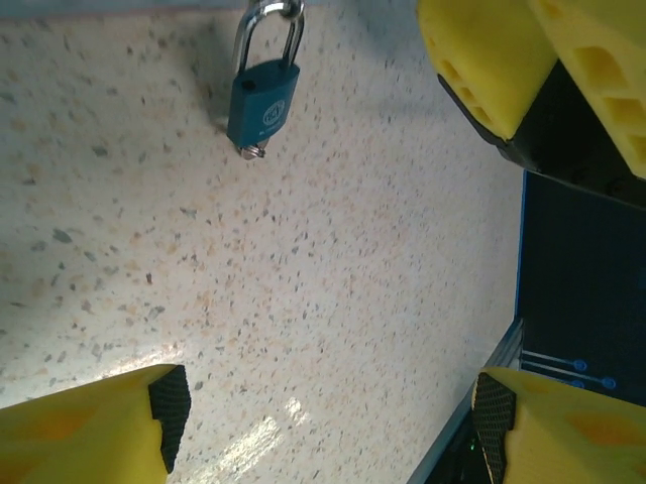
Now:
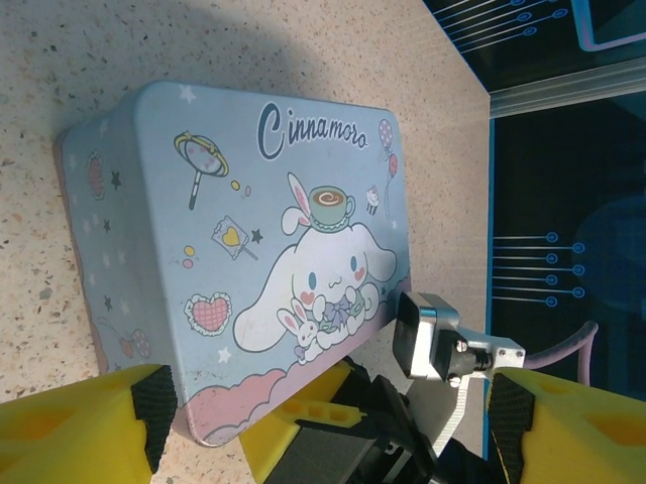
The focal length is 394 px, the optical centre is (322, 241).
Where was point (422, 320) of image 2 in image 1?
moved
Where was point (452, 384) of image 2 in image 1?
moved
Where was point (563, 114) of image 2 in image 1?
out of view
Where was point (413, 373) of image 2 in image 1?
moved
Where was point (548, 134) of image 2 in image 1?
out of view
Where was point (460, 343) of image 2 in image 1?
moved
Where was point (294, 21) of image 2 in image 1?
out of view
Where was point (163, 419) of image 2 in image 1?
on the gripper
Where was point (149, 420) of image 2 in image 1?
on the gripper
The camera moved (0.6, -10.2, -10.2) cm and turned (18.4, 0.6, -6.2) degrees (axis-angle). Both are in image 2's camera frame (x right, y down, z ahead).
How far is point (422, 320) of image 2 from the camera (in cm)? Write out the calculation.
In image 1: it moved, so can't triangulate
Estimated depth ≈ 20.3 cm
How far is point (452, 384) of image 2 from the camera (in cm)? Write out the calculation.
In image 1: it moved, so can't triangulate
Estimated depth ≈ 20.1 cm
